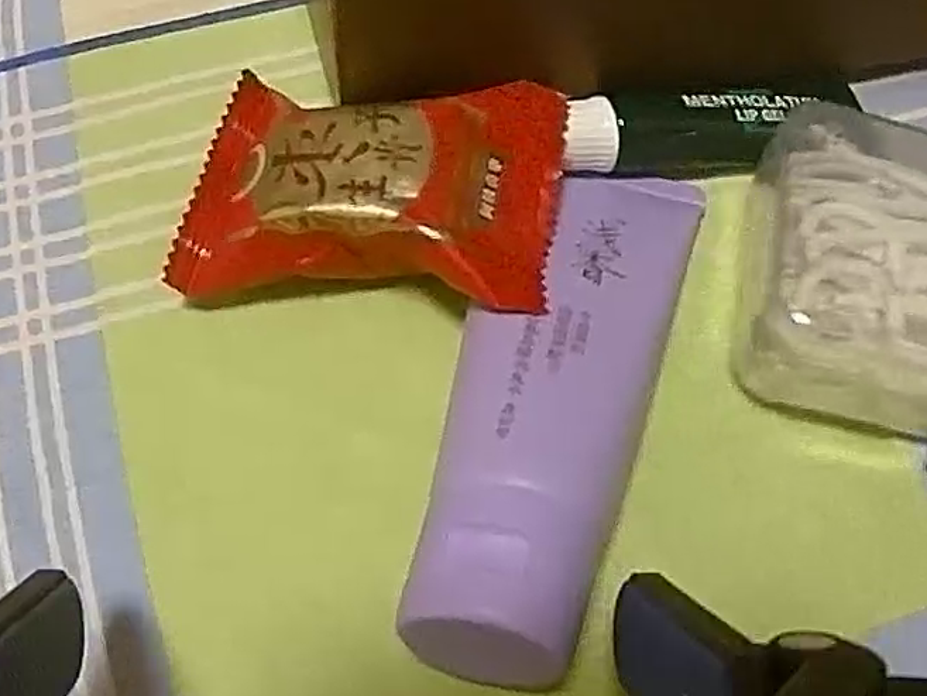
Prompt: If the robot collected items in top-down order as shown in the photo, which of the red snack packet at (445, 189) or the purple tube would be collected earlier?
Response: The red snack packet.

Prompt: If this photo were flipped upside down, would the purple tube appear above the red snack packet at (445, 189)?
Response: Yes.

